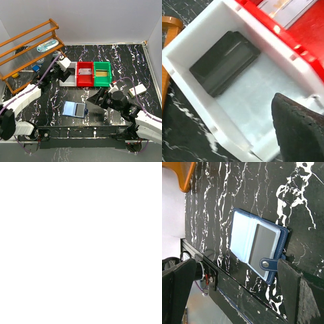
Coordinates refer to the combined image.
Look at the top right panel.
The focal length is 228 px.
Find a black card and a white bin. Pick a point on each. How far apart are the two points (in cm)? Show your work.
Black card: pixel (225, 70), depth ~ 32.7 cm
White bin: pixel (253, 95), depth ~ 31.1 cm
Difference across the image ~ 5.2 cm
Depth difference = 32.7 - 31.1 = 1.6 cm
Total distance = sqrt(difference across the image**2 + depth difference**2) = sqrt(5.2**2 + 1.6**2) = 5.4 cm
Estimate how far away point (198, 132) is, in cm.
32.8
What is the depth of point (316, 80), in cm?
23.0
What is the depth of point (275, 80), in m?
0.305
